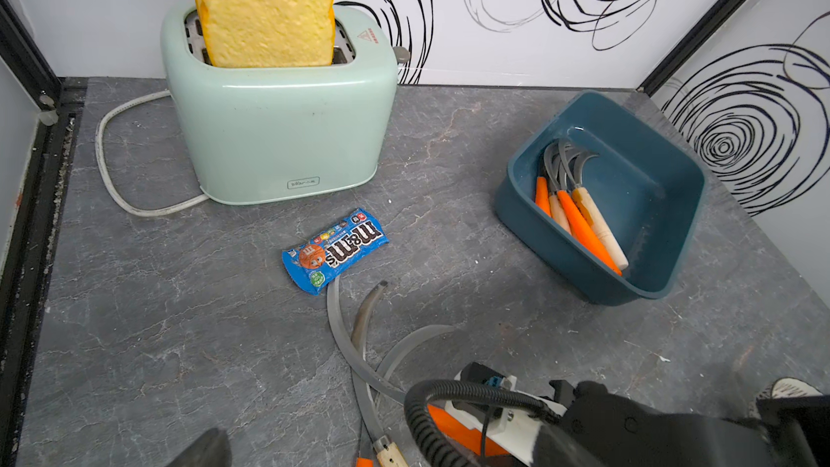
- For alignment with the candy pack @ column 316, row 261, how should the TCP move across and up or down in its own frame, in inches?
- The gripper should go 2.9 inches to the left and 3.7 inches down.
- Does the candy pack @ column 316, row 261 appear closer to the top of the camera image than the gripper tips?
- Yes.
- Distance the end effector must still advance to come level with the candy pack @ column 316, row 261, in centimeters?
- 27.2 centimeters from the fingertips.
